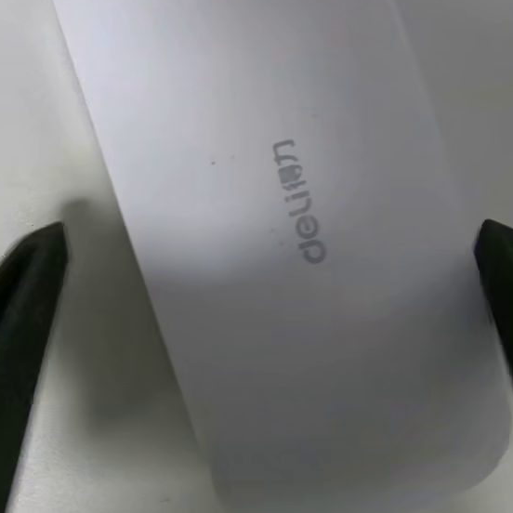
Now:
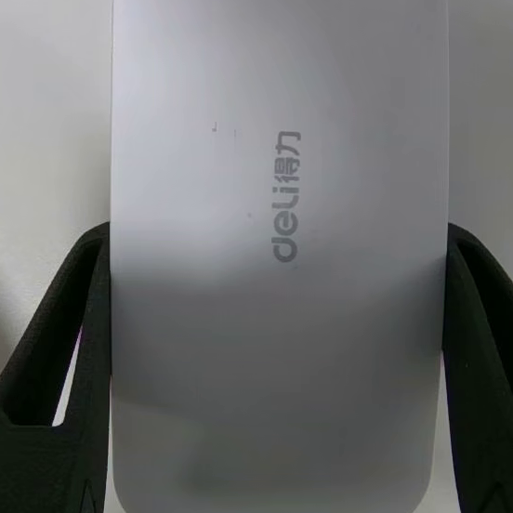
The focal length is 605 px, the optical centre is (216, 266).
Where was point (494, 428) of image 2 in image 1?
on the gripper
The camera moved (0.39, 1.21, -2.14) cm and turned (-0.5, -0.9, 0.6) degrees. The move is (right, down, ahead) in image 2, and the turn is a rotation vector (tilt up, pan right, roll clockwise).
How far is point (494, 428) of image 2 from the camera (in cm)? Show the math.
In image 1: it moves with the camera, so can't triangulate
Depth by eye ~ 8.4 cm
